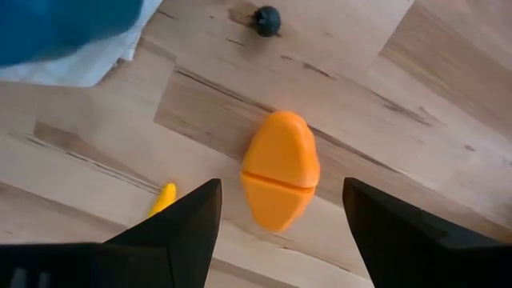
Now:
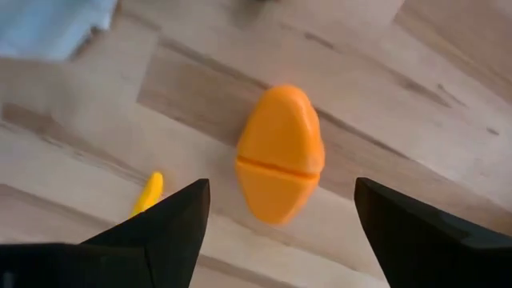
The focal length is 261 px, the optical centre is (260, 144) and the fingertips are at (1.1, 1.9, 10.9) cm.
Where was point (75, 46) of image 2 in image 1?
[102, 75]
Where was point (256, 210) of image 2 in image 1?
[260, 219]
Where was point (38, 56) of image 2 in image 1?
[69, 84]
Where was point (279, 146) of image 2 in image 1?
[279, 162]
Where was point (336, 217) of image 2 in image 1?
[329, 224]
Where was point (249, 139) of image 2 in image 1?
[254, 157]
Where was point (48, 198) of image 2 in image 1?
[67, 205]
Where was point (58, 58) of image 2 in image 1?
[87, 85]
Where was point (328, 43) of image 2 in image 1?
[323, 72]
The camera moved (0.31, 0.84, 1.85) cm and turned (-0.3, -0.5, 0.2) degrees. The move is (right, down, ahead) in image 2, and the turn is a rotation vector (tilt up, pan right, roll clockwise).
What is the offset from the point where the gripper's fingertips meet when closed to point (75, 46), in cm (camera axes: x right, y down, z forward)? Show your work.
Match in image 1: (102, 75)
Lens distortion: small
Without the rotation = (102, 75) rotated by (0.3, 0.5, -0.2) degrees = (105, 74)
Shift in x = 105 - 75 = 30 px
Pixels from centre = 105 - 260 = -155 px
Depth = (focal length * move right - pixels from centre * move ahead) / shift = (261 * 0.31 - (-155) * 1.85) / 30 = (80.91 - (-286.75)) / 30 = 367.66 / 30 = 12.3 cm
Right of the camera ≈ -8.9 cm
Down from the camera ≈ -4.7 cm
From the fingertips = (right, down, depth) - fingertips = (-8.9, -4.7, 12.3) - (1.1, 1.9, 10.9) = (-10.0, -6.6, 1.4) cm
Between the fingers? no
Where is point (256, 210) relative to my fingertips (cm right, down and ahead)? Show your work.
Match in image 1: (260, 219)
Lens distortion: small
Without the rotation = (260, 219) rotated by (0.3, 0.5, -0.2) degrees = (263, 218)
Shift in y = 218 - 210 = 8 px, too small to triangulate
Estimated depth ≈ 13.8 cm
Right of the camera = (x - centre x) * depth / focal length = (256 - 260) * 13.8 / 261 = -0.2 cm
Down from the camera = (y - centre y) * depth / focal length = (210 - 144) * 13.8 / 261 = 3.5 cm
From the fingertips = (right, down, depth) - fingertips = (-0.2, 3.5, 13.8) - (1.1, 1.9, 10.9) = (-1.3, 1.6, 2.9) cm
Between the fingers? no
